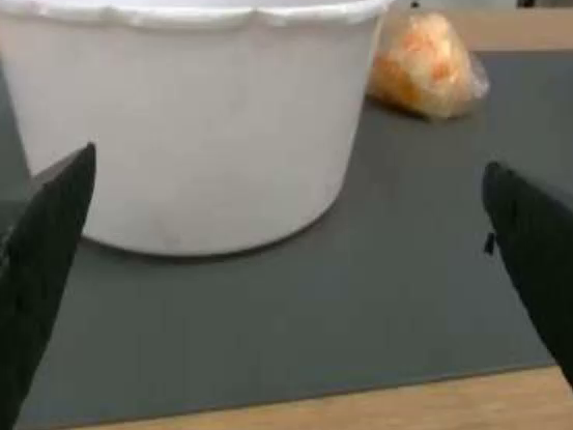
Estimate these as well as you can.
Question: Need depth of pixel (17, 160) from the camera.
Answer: 31.7 cm

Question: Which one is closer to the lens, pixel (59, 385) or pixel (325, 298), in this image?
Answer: pixel (59, 385)

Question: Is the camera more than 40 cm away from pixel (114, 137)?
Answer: nope

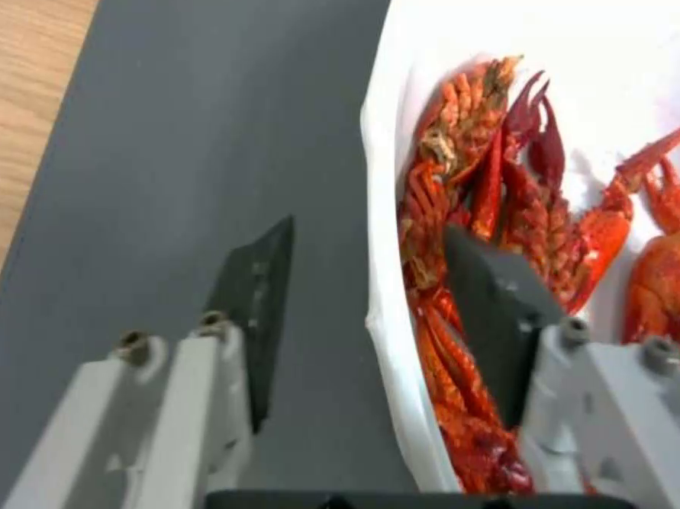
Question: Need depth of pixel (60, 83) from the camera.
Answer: 17.4 cm

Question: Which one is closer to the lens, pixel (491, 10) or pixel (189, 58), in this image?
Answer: pixel (491, 10)

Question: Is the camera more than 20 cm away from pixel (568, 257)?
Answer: nope

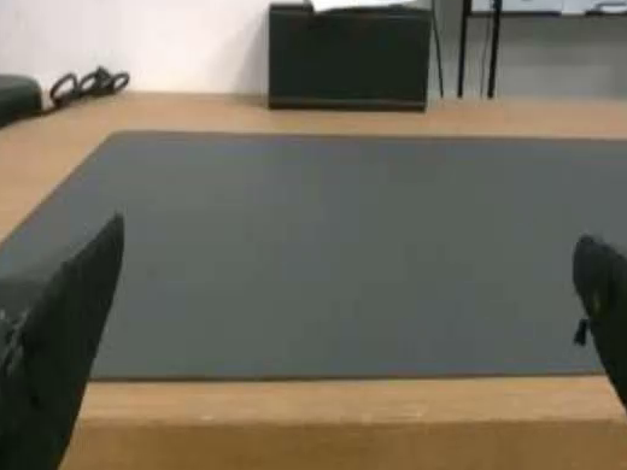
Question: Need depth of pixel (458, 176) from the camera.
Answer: 49.7 cm

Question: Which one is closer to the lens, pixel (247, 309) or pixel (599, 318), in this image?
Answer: pixel (599, 318)

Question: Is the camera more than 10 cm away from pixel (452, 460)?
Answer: yep

